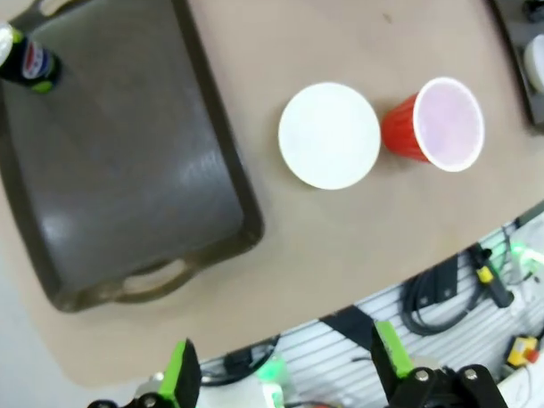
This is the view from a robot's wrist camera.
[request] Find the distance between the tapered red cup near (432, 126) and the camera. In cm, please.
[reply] 33.6 cm
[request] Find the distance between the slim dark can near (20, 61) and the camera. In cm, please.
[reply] 22.9 cm
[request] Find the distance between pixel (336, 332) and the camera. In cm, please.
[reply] 57.9 cm
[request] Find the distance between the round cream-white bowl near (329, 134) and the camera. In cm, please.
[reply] 31.8 cm
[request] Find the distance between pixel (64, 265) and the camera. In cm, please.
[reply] 33.0 cm
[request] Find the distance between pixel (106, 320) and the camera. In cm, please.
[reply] 34.9 cm
